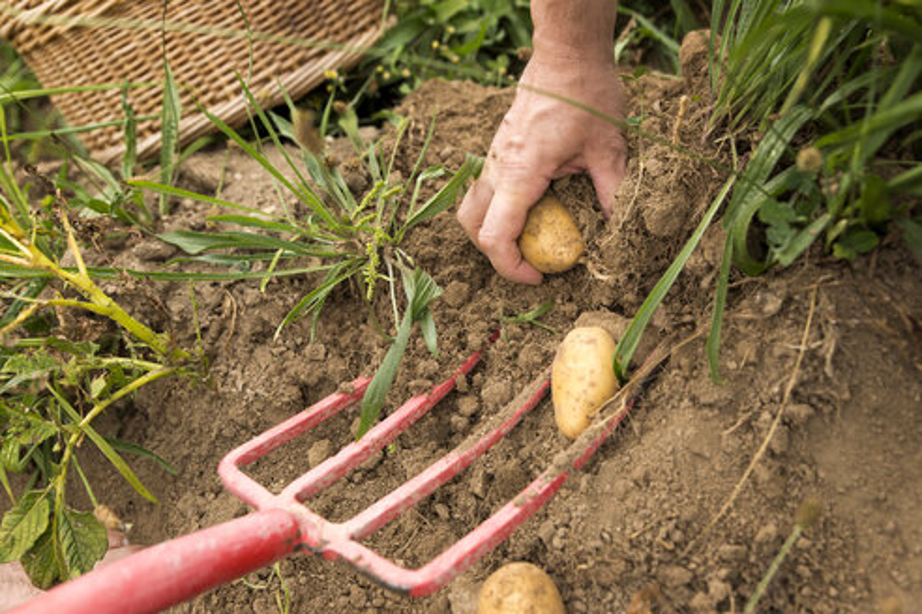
Is it the case that the basket rim is closer to the camera than the weed near (330, 227)? No
Less than 93 centimeters from the camera: is that where the grass blade near (662, 289) is? Yes
Between the surface at (915, 523) and the potato in hand near (551, 238), which is nearer the lens? Use a full sentence. Depth-wise, of the potato in hand near (551, 238) and the surface at (915, 523), the nearer is the surface at (915, 523).
